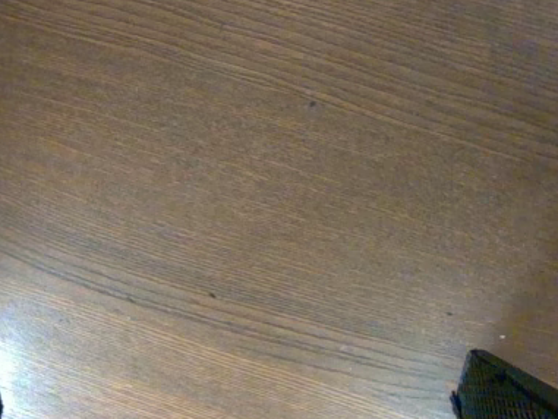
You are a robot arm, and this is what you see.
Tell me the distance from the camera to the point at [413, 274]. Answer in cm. The depth is 31.6 cm.
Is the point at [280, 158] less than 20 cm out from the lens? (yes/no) No.
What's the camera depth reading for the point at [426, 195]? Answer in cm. Roughly 31.0 cm.
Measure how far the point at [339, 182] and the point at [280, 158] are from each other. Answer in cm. Roughly 4.0 cm.
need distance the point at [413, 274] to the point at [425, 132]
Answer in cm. 9.1 cm or so.
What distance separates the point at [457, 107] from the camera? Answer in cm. Looks like 30.5 cm.
